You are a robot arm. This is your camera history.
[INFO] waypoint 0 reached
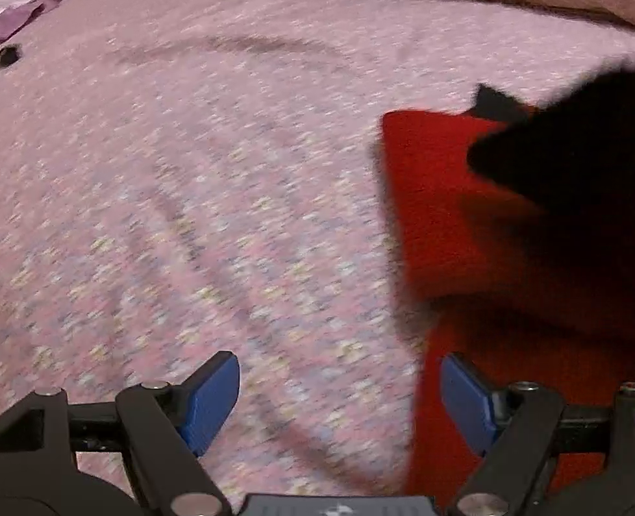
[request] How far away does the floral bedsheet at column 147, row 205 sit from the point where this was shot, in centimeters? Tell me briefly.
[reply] 26.2 cm or so.
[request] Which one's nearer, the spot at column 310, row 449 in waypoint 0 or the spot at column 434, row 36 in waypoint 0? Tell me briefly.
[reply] Should be the spot at column 310, row 449 in waypoint 0.
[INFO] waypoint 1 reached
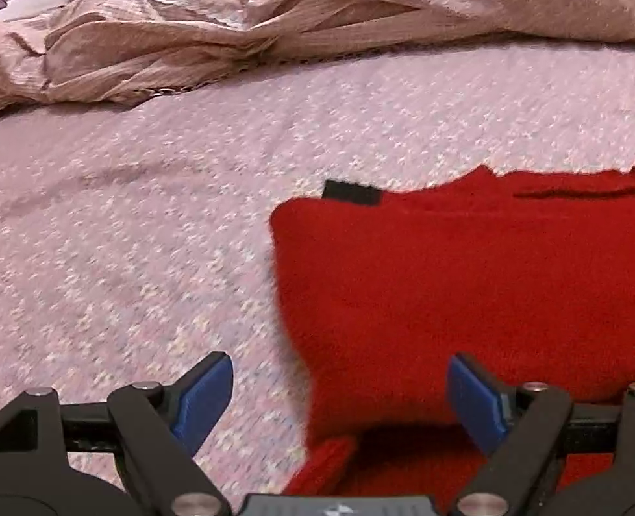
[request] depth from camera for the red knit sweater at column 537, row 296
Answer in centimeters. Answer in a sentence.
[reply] It's roughly 21.6 cm from the lens.
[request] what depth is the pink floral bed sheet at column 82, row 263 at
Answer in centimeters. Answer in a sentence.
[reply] The depth is 32.5 cm.
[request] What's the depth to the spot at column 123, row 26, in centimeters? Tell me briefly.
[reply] Somewhere near 54.8 cm.
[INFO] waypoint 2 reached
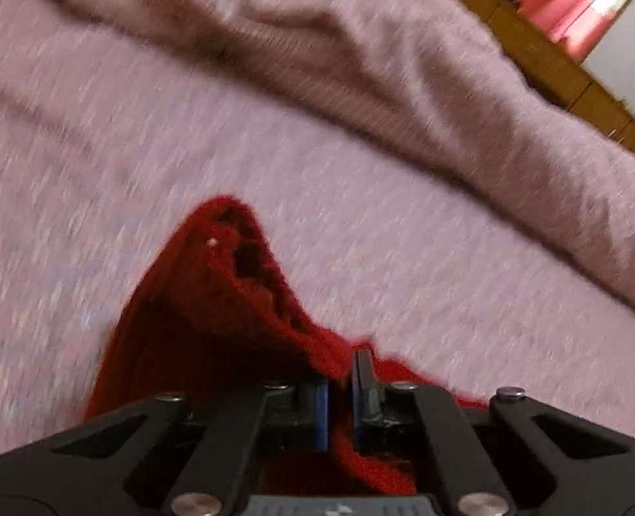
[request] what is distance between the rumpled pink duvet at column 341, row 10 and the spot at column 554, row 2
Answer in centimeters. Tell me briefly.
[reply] Roughly 223.2 cm in a straight line.
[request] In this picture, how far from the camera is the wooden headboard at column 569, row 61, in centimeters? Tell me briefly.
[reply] Around 200.5 cm.
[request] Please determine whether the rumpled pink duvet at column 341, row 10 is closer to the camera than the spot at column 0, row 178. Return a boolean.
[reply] false
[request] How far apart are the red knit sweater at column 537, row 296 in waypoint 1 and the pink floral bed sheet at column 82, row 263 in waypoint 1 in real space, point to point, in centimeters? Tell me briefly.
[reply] 29.7 cm
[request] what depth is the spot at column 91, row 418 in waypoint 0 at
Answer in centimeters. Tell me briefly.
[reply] 8.8 cm.
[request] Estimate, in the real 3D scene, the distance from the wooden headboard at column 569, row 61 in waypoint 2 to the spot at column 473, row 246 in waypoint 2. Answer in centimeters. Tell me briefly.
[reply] Around 203.0 cm.
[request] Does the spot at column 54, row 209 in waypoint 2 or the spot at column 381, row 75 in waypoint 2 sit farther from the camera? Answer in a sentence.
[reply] It's the spot at column 381, row 75 in waypoint 2.
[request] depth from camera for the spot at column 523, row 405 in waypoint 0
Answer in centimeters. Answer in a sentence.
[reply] It's 9.1 cm away.
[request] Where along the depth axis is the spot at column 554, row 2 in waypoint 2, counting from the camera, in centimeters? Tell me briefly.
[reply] Close to 204.9 cm.
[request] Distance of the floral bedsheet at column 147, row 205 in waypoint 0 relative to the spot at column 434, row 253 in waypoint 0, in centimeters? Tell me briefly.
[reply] Somewhere around 15.8 cm.
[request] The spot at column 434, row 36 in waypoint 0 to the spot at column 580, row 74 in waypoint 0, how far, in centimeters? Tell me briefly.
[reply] Best guess: 16.3 cm.
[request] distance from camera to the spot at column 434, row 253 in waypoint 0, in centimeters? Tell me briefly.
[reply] 21.8 cm, roughly.
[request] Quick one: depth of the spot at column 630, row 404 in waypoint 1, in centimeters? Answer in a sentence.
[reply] That's 8.3 cm.
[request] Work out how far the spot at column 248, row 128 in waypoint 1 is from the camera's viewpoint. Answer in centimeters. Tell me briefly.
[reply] About 47.4 cm from the camera.
